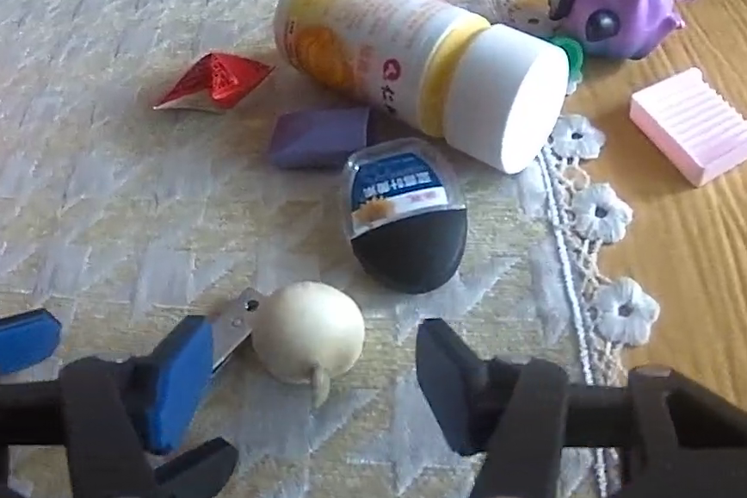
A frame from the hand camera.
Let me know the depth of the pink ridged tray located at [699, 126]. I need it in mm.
207 mm

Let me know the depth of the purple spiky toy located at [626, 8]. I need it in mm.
212 mm

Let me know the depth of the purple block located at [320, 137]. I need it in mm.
223 mm

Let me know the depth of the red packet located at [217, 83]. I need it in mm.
245 mm

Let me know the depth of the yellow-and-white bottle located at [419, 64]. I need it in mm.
202 mm

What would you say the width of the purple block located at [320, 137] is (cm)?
2.2 cm

